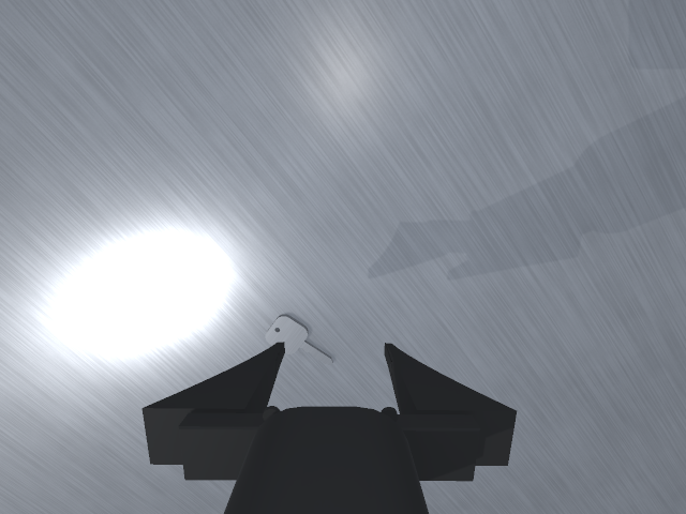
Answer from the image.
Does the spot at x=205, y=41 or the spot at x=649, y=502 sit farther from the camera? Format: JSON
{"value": "spot at x=649, y=502"}

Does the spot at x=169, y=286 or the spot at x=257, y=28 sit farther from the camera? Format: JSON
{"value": "spot at x=169, y=286"}

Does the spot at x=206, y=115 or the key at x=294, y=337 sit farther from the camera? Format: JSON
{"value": "key at x=294, y=337"}

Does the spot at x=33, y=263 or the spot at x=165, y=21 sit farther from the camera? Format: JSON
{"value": "spot at x=33, y=263"}

